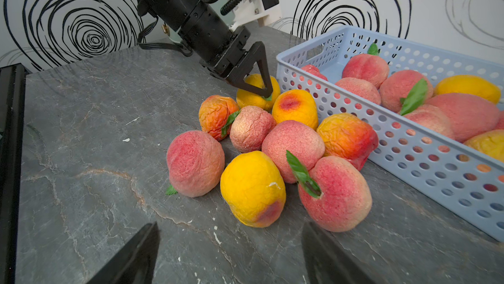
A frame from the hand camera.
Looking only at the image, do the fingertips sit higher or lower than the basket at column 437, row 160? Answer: Lower
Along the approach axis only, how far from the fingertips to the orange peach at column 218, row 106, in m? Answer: 0.193 meters
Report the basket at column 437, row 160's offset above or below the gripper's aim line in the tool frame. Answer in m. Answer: Down: 0.039 meters
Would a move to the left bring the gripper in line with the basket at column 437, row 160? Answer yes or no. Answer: No
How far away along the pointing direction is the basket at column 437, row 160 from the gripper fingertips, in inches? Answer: 4.3 inches
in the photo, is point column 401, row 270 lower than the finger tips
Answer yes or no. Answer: Yes
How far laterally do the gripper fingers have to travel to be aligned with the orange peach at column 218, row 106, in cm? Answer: Left: 2.0 centimeters
